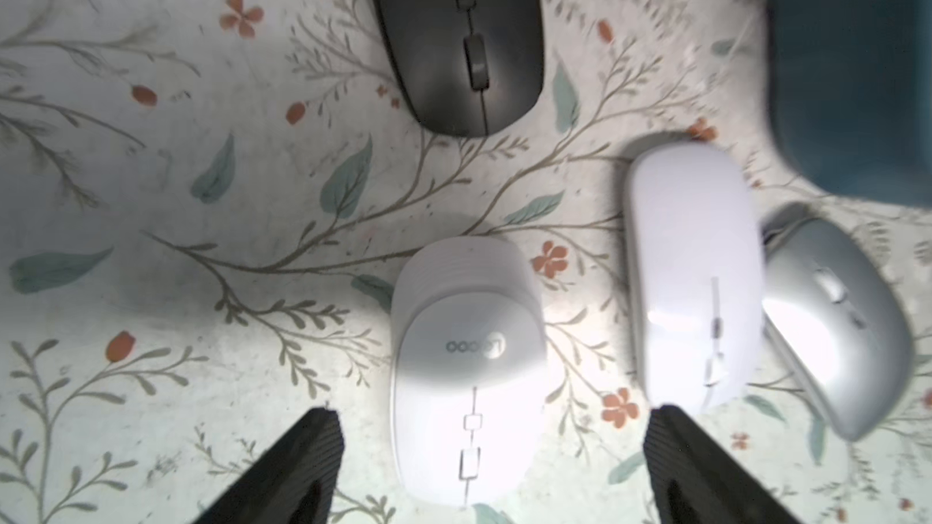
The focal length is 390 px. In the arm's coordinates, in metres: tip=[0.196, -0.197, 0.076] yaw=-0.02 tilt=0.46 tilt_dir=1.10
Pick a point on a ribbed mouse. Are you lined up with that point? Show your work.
Ribbed mouse: pixel (470, 370)
Going straight down, the gripper lands at: (464, 360)
Offset right in the image ≈ 0.001 m
Offset up in the image ≈ -0.003 m
Image right, in the arm's axes = (cos(yaw), sin(yaw)) = (cos(-0.02), sin(-0.02)) = (1.000, -0.020)
Image up, in the arm's axes = (-sin(yaw), cos(yaw)) = (0.020, 1.000)
Move = offset right * image right + offset up * image up = 0.001 * (1.000, -0.020) + (-0.003) * (0.020, 1.000) = (0.001, -0.003) m
New position = tip + move = (0.196, -0.197) + (0.001, -0.003) = (0.197, -0.200) m
Length of the move = sqrt(0.001^2 + (-0.003)^2) = 0.003 m
Lined up (within 0.02 m)? 0.003 < 0.02, so yes
